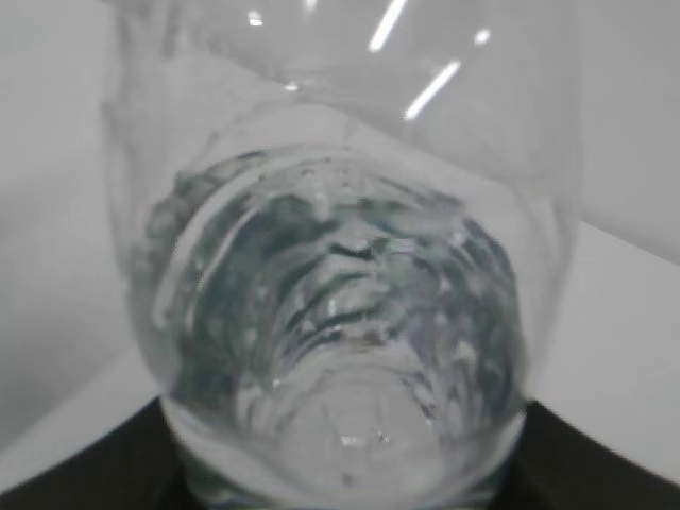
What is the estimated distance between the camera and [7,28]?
0.516 meters

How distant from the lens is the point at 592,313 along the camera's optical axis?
40.2 centimetres

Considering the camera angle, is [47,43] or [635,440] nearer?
[635,440]

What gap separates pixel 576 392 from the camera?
0.340 metres

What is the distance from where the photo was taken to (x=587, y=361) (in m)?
0.363

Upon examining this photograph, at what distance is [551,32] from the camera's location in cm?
41.8

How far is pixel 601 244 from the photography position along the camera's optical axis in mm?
477

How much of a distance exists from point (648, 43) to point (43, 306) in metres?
0.455

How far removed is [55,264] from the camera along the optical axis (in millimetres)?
320

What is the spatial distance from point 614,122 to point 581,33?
0.265 ft

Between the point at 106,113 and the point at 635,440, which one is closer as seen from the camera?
the point at 635,440

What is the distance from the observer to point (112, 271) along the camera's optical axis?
326 mm

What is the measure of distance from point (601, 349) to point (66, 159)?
1.359 ft

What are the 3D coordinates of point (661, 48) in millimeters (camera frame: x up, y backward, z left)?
(142, -399, -242)

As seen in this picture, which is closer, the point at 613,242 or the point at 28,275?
the point at 28,275

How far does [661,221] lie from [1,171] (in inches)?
21.00

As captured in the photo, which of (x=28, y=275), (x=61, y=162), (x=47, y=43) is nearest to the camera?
(x=28, y=275)

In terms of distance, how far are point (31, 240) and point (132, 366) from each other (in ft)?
0.375

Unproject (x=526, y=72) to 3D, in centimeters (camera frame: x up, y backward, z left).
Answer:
(13.5, -43.3, -15.2)

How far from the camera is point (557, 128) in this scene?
0.451 m

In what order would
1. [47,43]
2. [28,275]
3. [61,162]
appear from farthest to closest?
[47,43], [61,162], [28,275]

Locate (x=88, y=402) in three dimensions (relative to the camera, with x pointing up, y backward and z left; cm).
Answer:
(-8.3, -26.1, 12.6)

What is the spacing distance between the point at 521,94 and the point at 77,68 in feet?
1.318
